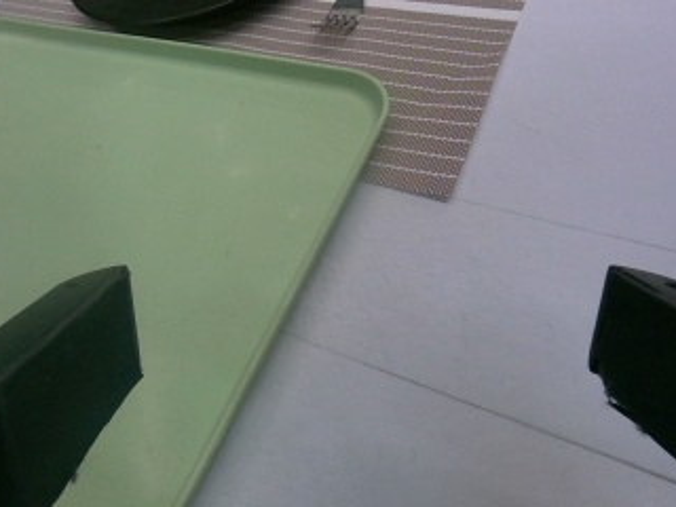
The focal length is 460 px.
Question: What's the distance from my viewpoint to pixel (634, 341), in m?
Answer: 0.083 m

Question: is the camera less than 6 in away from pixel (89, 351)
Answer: yes

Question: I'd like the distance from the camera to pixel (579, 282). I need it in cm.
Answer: 19.6 cm

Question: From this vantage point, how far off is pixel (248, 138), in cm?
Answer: 26.2 cm

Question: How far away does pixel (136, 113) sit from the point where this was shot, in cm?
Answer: 28.9 cm

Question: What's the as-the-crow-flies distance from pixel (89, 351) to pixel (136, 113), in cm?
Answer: 25.8 cm

